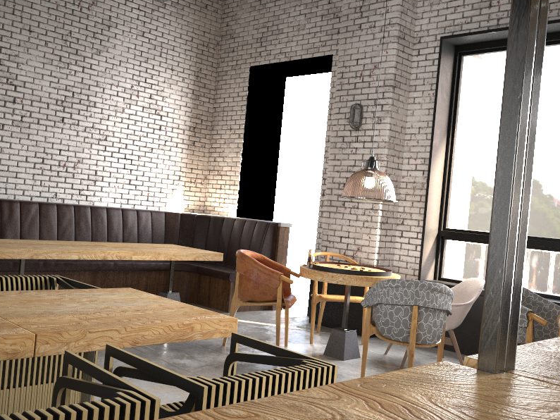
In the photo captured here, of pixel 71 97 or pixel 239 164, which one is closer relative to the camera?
pixel 71 97

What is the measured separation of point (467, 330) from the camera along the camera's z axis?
6.36 m

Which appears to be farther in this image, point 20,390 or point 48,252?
point 48,252

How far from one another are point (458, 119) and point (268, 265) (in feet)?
9.15

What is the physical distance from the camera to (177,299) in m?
7.18

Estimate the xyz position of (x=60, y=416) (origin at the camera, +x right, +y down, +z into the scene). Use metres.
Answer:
(-0.57, 0.54, 1.63)

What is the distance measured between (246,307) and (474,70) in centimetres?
390

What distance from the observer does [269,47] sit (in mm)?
8832

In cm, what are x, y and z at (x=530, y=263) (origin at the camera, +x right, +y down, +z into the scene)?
(254, 54, 628)

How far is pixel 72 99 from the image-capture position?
807 centimetres

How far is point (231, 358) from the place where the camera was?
9.26ft

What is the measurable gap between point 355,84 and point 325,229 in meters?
1.72

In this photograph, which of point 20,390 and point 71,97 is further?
point 71,97

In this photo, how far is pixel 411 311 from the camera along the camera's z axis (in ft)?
14.3

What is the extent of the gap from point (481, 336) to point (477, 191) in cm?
587

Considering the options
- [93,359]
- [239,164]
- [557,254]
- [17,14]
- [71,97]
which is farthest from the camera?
[239,164]

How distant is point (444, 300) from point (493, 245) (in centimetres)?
337

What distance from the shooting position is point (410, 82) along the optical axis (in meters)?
7.10

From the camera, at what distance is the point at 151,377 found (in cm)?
226

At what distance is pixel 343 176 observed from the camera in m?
7.26

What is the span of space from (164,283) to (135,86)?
9.12 feet

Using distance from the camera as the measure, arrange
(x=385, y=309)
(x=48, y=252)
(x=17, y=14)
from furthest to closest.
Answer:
1. (x=17, y=14)
2. (x=48, y=252)
3. (x=385, y=309)

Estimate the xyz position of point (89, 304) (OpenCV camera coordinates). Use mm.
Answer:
(-933, 465, 3083)
